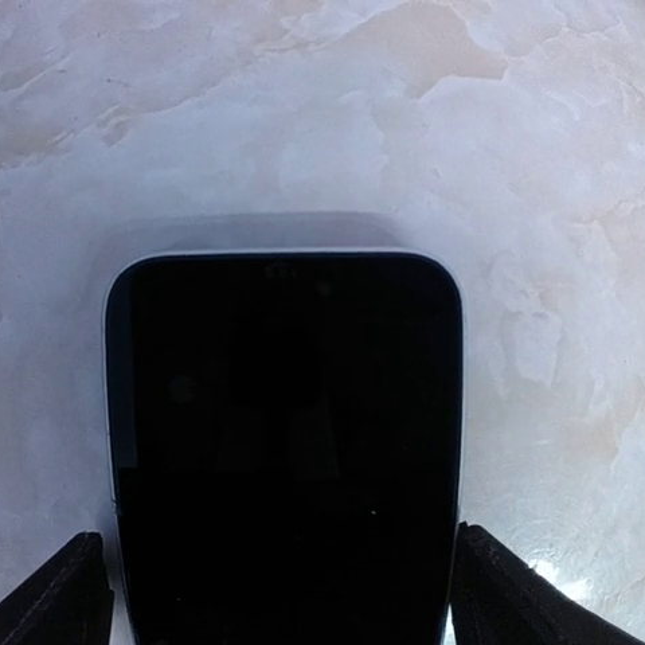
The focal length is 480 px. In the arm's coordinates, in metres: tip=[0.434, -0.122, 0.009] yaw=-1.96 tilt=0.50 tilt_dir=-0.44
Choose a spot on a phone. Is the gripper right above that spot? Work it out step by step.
Phone: pixel (285, 386)
Going straight down, the gripper lands at: (278, 558)
Error right in the picture ≈ 0.002 m
Error up in the picture ≈ 0.038 m
Picture right, in the arm's axes = (cos(yaw), sin(yaw)) = (cos(-1.96), sin(-1.96)) = (-0.379, -0.925)
Picture up, in the arm's axes = (-sin(yaw), cos(yaw)) = (0.925, -0.379)
Move = error right · picture right + error up · picture up = 0.002 · (-0.379, -0.925) + 0.038 · (0.925, -0.379) = (0.034, -0.016) m
Target = tip + move = (0.434, -0.122) + (0.034, -0.016) = (0.468, -0.138) m
Length of the move = √(0.034² + (-0.016)²) = 0.038 m
Lined up (within 0.02 m)? 0.038 ≥ 0.02, so no
